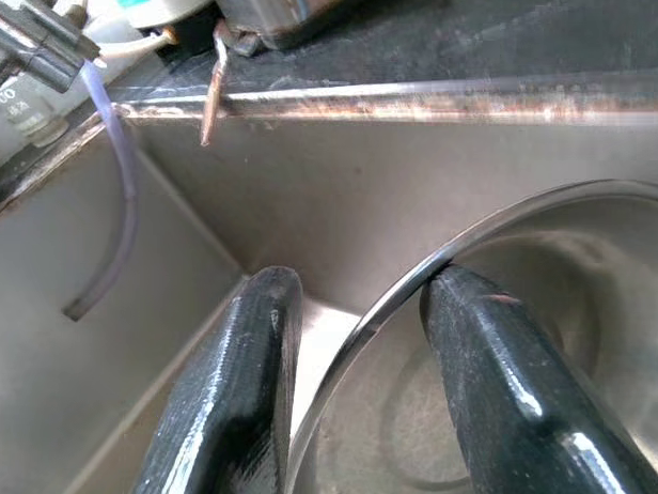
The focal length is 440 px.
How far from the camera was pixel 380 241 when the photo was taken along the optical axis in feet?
0.888

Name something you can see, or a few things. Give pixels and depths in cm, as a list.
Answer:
- steel bowl (591, 299): 14.5 cm

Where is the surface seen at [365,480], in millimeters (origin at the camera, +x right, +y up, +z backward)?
(11, -72, -131)

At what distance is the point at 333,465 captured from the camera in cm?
12.4

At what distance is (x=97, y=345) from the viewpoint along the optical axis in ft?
1.285

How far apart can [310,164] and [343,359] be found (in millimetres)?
170

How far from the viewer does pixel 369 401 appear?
0.124 metres

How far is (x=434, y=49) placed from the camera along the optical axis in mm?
187

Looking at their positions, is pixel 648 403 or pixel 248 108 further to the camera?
pixel 248 108

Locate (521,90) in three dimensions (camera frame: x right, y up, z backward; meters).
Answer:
(0.067, 0.054, -0.145)

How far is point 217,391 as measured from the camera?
5.9 cm

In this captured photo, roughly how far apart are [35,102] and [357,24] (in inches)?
10.75

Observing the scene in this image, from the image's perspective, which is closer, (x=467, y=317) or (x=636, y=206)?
(x=467, y=317)

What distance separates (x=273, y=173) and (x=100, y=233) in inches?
7.68

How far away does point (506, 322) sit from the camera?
6.9 cm

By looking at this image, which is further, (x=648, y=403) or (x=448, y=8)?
(x=448, y=8)

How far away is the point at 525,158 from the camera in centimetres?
16.1

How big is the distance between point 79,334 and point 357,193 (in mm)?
293
